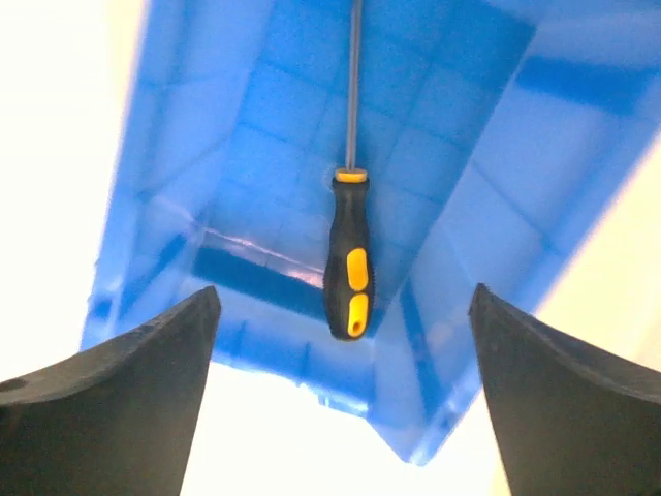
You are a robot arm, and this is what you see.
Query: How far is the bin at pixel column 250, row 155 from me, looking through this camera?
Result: about 251 mm
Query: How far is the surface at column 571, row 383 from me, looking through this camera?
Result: about 81 mm
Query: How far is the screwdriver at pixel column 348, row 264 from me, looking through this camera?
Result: about 250 mm
